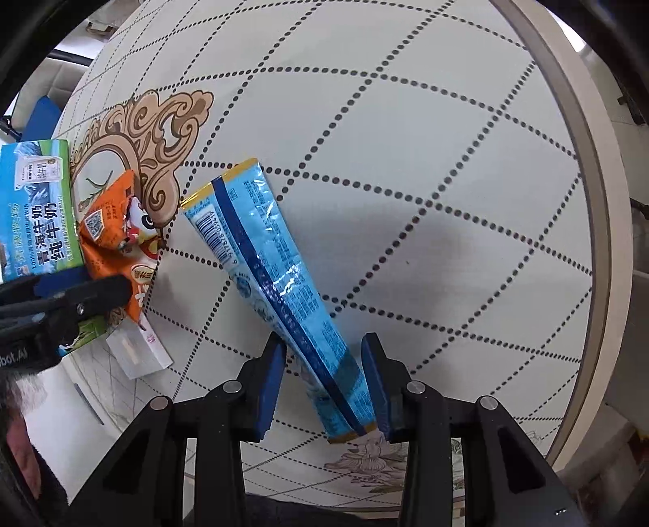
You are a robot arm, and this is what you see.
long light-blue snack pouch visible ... Yes.
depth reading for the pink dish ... Not in frame.
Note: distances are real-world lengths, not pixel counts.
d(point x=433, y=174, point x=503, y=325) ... 9cm.
